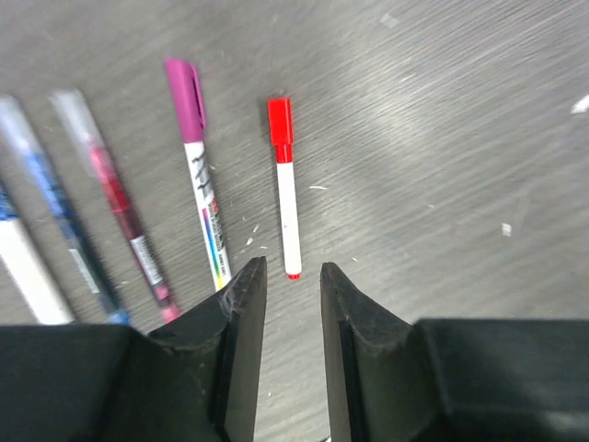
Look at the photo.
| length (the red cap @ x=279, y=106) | 3 cm. |
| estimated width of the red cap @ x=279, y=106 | 1 cm. |
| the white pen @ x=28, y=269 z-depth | 20 cm. |
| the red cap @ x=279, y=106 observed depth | 18 cm. |
